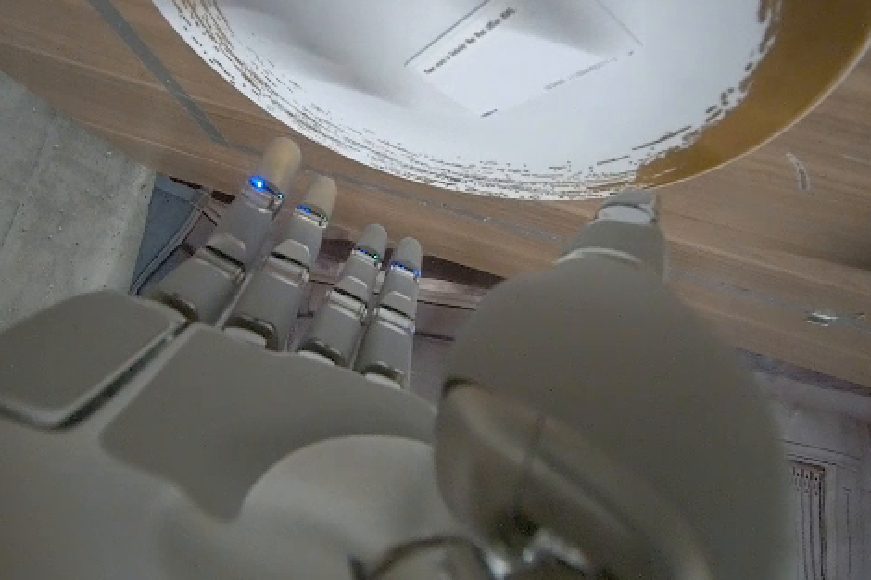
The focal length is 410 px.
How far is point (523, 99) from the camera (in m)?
0.196
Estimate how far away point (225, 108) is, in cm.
32.8
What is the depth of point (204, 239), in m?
0.651
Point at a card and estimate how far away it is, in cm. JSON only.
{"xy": [523, 39], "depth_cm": 16.2}
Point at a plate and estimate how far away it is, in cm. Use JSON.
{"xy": [751, 119], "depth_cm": 14.8}
